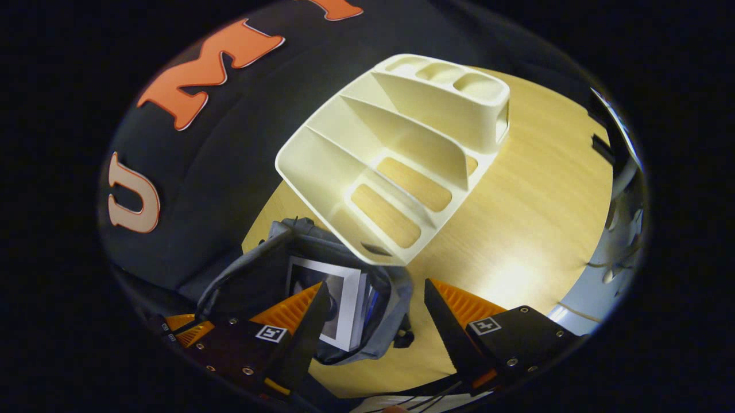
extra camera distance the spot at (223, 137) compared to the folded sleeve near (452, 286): Not in the image
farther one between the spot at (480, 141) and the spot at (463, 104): The spot at (480, 141)
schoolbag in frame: True
